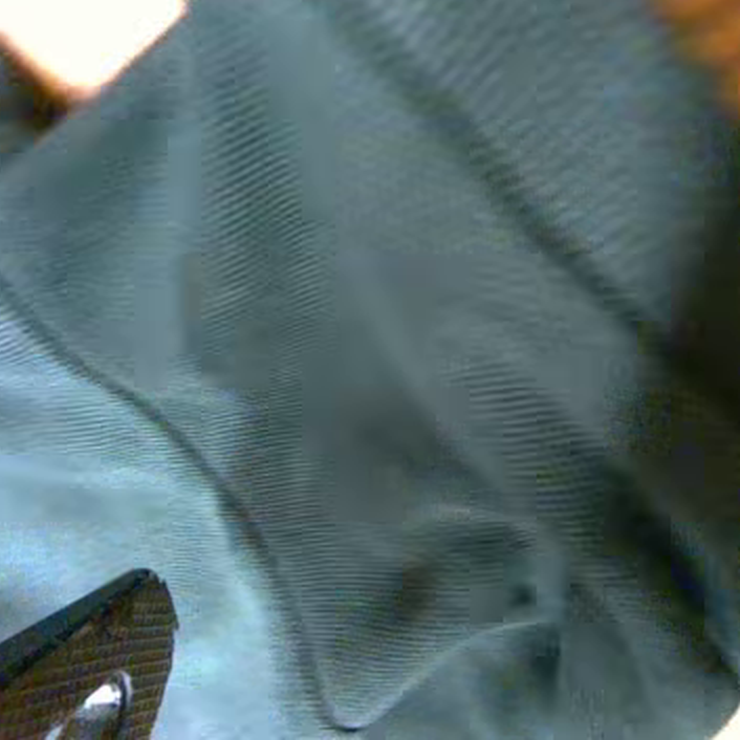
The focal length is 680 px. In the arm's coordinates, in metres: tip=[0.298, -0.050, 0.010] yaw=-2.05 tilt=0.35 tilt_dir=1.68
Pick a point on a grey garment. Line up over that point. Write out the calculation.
Grey garment: pixel (382, 338)
Spot straight below the gripper: (490, 531)
Gap right in the image ≈ -0.017 m
Gap up in the image ≈ 0.031 m
Image right, in the arm's axes = (cos(yaw), sin(yaw)) = (cos(-2.05), sin(-2.05)) = (-0.461, -0.887)
Image up, in the arm's axes = (-sin(yaw), cos(yaw)) = (0.887, -0.461)
Move = gap right · image right + gap up · image up = -0.017 · (-0.461, -0.887) + 0.031 · (0.887, -0.461) = (0.035, 0.001) m
Goal = tip + move = (0.298, -0.050) + (0.035, 0.001) = (0.333, -0.049) m
Length of the move = √(0.035² + 0.001²) = 0.035 m
Already lined up (within 0.02 m)? 0.035 ≥ 0.02, so no
